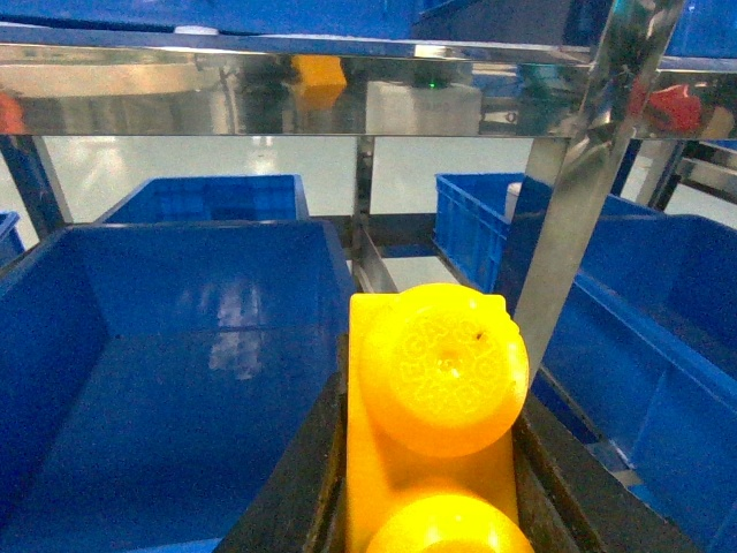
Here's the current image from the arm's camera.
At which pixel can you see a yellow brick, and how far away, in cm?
(432, 425), 7.0 centimetres
